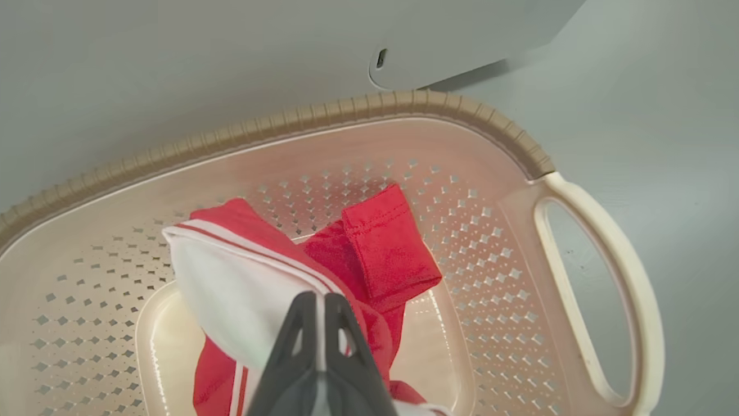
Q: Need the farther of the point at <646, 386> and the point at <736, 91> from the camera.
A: The point at <736, 91> lies farther out.
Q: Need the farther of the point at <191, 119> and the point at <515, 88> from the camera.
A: The point at <515, 88> lies farther out.
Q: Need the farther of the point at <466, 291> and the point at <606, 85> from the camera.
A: The point at <606, 85> lies farther out.
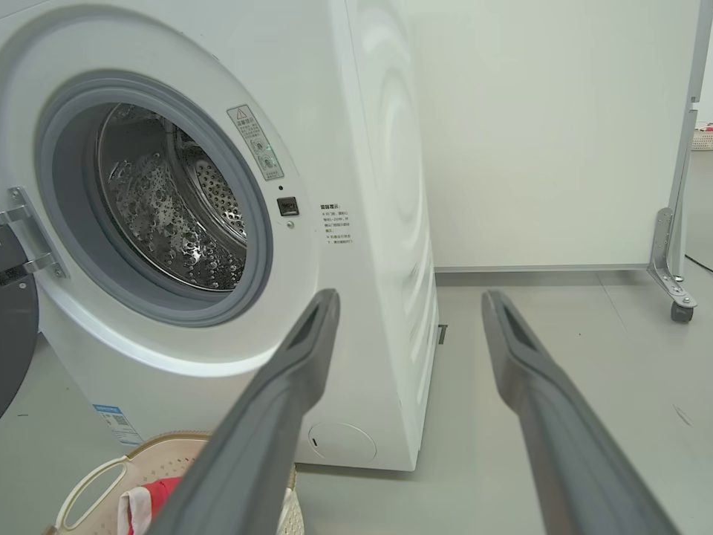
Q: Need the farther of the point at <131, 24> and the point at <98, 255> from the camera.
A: The point at <98, 255> lies farther out.
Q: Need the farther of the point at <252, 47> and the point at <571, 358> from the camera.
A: The point at <571, 358> lies farther out.
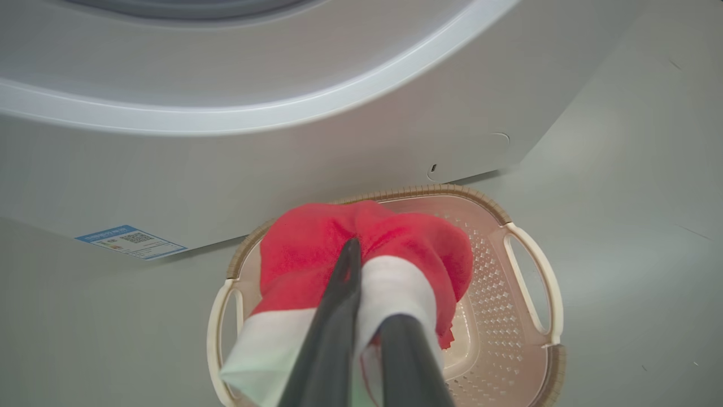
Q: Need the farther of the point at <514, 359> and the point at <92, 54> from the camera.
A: The point at <514, 359> lies farther out.
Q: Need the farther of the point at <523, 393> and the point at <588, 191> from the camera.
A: The point at <588, 191> lies farther out.
